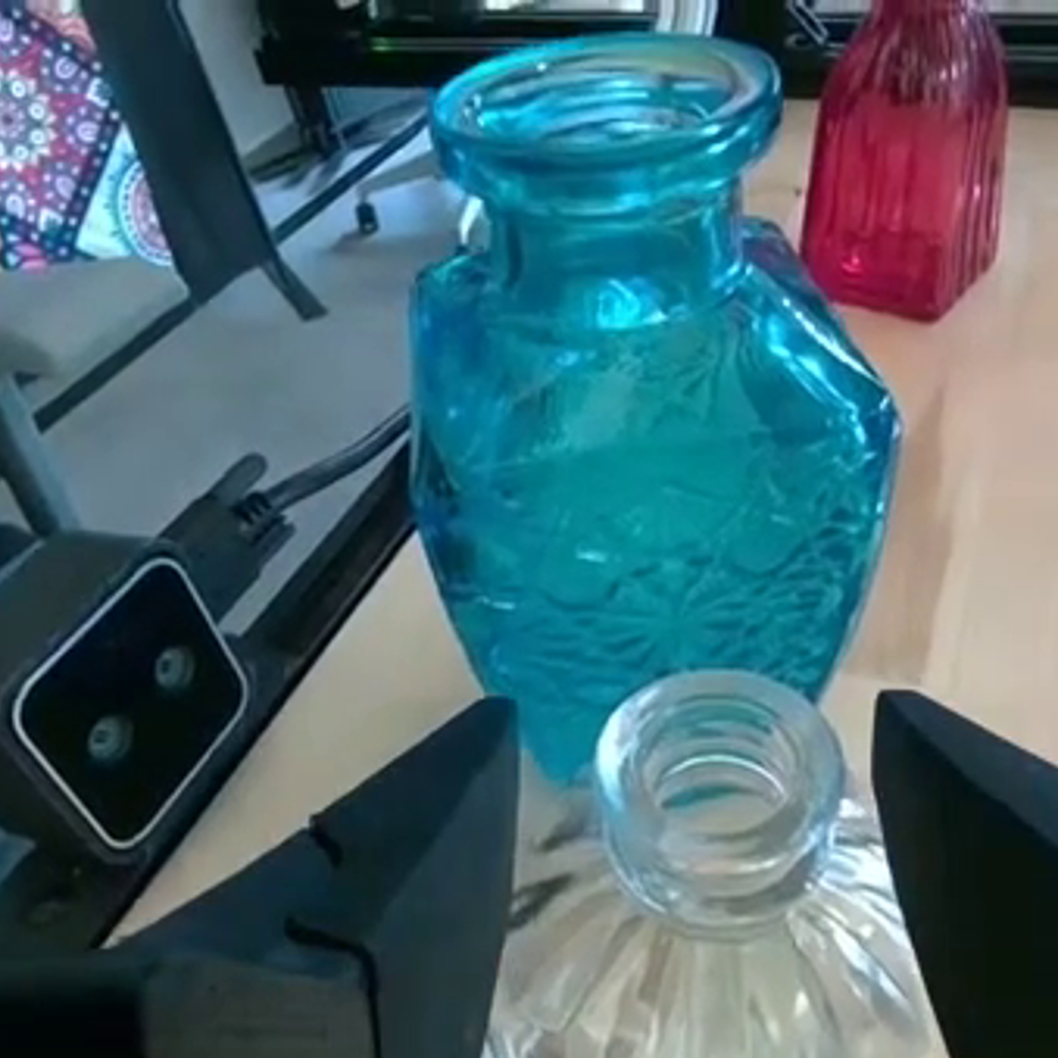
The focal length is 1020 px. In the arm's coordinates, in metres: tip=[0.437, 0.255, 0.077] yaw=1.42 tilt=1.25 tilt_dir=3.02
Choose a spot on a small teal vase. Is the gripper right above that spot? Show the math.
Small teal vase: at (656, 410)
Spot straight below the gripper: (703, 768)
Gap right in the image: about -0.002 m
Gap up in the image: about 0.042 m
Image right, in the arm's axes = (cos(yaw), sin(yaw)) = (cos(1.42), sin(1.42)) = (0.150, 0.989)
Image up, in the arm's axes = (-sin(yaw), cos(yaw)) = (-0.989, 0.150)
Move = gap right * image right + gap up * image up = -0.002 * (0.150, 0.989) + 0.042 * (-0.989, 0.150) = (-0.042, 0.004) m
Target = tip + move = (0.437, 0.255) + (-0.042, 0.004) = (0.395, 0.259) m
Length of the move = sqrt((-0.042)^2 + 0.004^2) = 0.042 m
Lined up (within 0.02 m)? 0.042 >= 0.02, so no
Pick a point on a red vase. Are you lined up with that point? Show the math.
Red vase: at (900, 238)
Spot straight below the gripper: (703, 768)
Gap right in the image: about 0.078 m
Gap up in the image: about 0.233 m
Image right, in the arm's axes = (cos(yaw), sin(yaw)) = (cos(1.42), sin(1.42)) = (0.150, 0.989)
Image up, in the arm's axes = (-sin(yaw), cos(yaw)) = (-0.989, 0.150)
Move = gap right * image right + gap up * image up = 0.078 * (0.150, 0.989) + 0.233 * (-0.989, 0.150) = (-0.219, 0.112) m
Target = tip + move = (0.437, 0.255) + (-0.219, 0.112) = (0.218, 0.367) m
Length of the move = sqrt((-0.219)^2 + 0.112^2) = 0.246 m
Lined up (within 0.02 m)? 0.246 >= 0.02, so no
